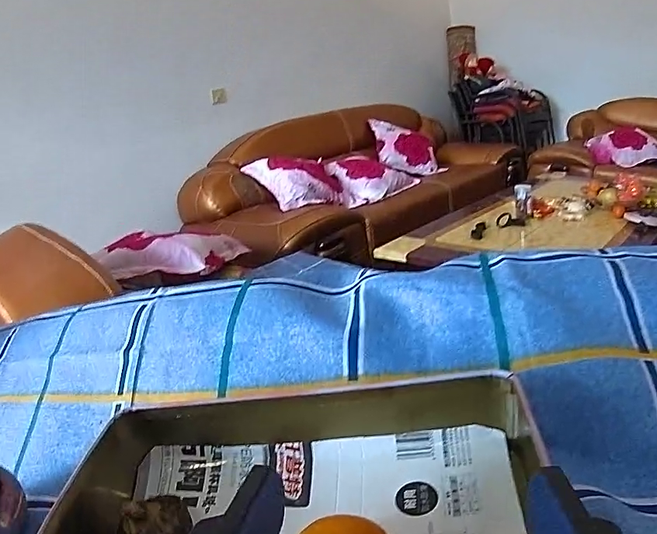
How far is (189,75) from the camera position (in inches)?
96.29

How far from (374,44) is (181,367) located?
357.2 cm

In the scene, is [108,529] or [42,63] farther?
[42,63]

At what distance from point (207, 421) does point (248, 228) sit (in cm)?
182.7

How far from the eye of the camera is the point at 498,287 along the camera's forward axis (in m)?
0.246

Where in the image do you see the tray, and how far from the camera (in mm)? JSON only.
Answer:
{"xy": [313, 406], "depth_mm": 212}

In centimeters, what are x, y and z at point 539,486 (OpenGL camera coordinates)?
(4.7, -4.9, -9.2)

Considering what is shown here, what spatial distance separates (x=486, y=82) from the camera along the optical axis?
11.502ft

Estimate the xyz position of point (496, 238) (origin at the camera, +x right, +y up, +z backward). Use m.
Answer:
(0.513, 0.098, -1.411)

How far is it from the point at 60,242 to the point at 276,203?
4.165 feet

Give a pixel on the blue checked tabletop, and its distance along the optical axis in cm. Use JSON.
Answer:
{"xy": [631, 343], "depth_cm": 20.0}

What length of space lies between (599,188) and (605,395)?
1.768m

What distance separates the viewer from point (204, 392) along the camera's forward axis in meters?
0.263

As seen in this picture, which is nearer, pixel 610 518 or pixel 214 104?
pixel 610 518

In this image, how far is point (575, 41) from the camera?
3.273 metres

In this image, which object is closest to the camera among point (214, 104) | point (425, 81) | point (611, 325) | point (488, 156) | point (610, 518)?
point (610, 518)

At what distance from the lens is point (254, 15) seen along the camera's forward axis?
104.51 inches

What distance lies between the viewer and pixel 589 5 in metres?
3.089

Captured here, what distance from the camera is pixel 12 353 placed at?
1.093 ft
